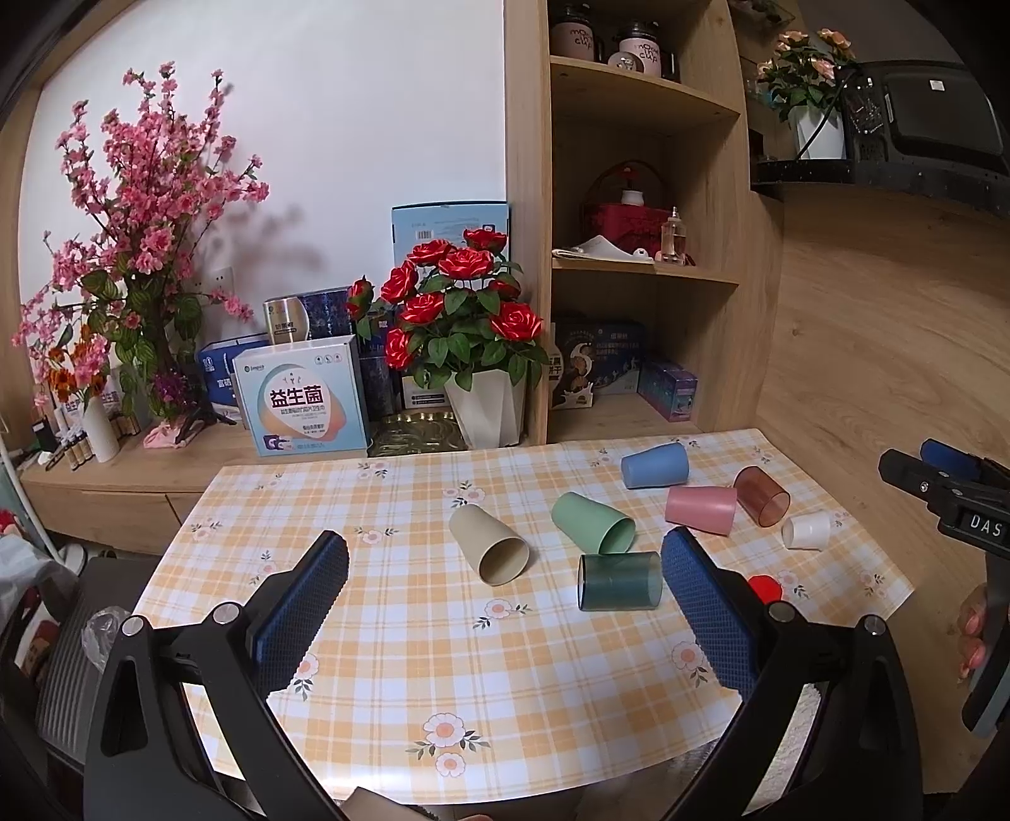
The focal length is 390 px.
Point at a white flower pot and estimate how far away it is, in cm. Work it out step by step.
Position in the image: (489, 412)
Edges: (454, 414), (523, 405)
Apparent size = √((523 - 454)² + (414 - 405)²) = 70 px
Actual size ≈ 13.5 cm
Distance = focal length × actual size / apparent size = 390 × 13.5 / 70 = 75.2 cm
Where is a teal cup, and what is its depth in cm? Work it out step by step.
Position in the image: (594, 525)
Edges: (582, 549), (601, 503)
Apparent size = √((601 - 582)² + (549 - 503)²) = 50 px
Actual size ≈ 6.5 cm
Distance = focal length × actual size / apparent size = 390 × 6.5 / 50 = 50.7 cm
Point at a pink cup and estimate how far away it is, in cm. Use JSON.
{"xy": [702, 508], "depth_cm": 49.8}
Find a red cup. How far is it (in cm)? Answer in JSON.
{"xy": [762, 497], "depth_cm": 50.2}
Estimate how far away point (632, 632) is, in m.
0.38
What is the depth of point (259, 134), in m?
0.68
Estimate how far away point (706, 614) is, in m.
0.08
